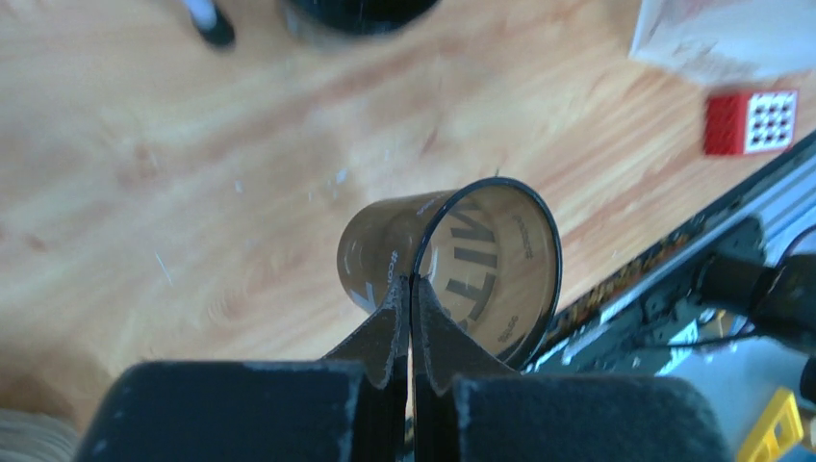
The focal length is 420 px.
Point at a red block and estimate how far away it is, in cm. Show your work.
Location: (749, 115)
Edges: (750, 91), (750, 153)
Apparent span = 153 - 91 = 62 px
True span ~ 6.1 cm
Depth = focal length * true span / apparent span = 420 * 6.1 / 62 = 41.3 cm
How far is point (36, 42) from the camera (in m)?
0.227
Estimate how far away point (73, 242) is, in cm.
24.9
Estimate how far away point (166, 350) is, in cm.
28.0
